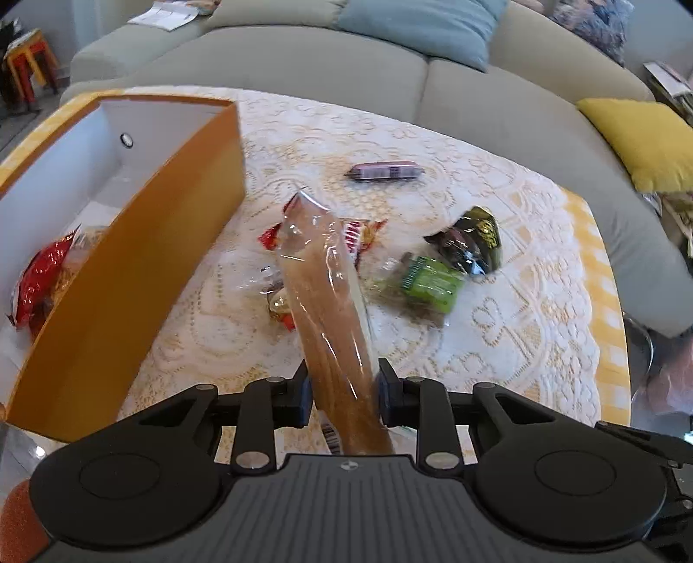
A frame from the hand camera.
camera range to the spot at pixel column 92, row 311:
6 inches
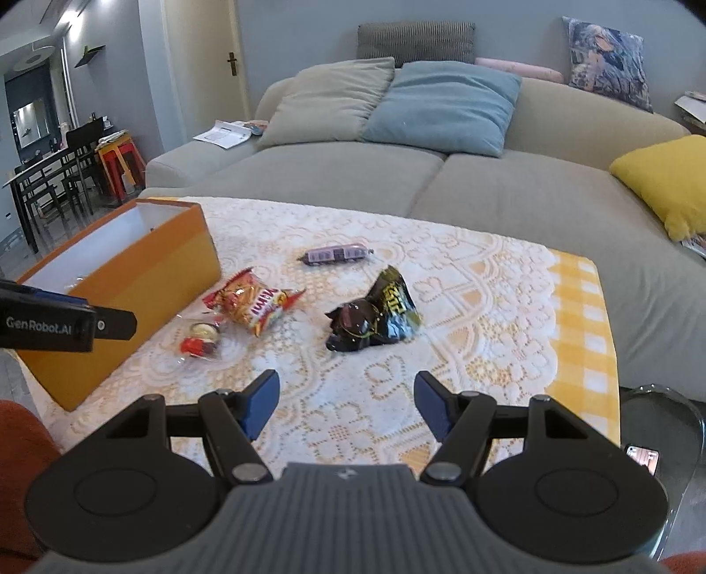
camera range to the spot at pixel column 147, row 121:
78 inches
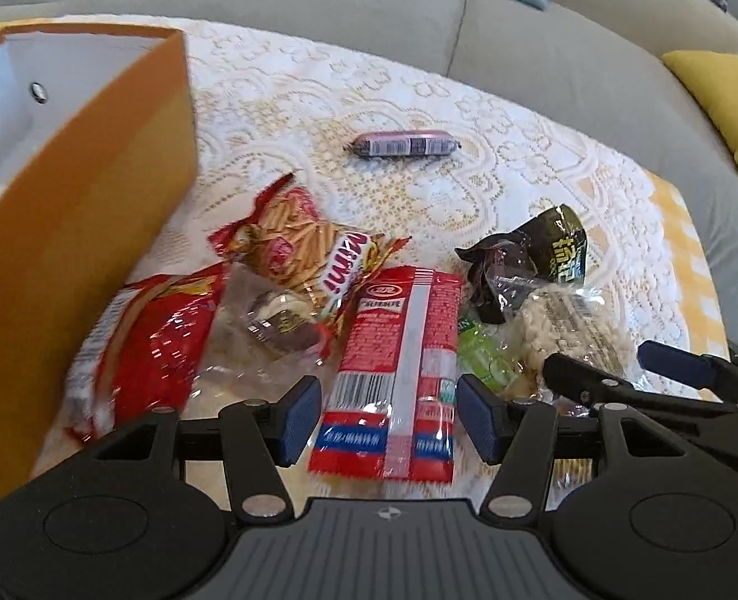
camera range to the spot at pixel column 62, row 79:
9 inches
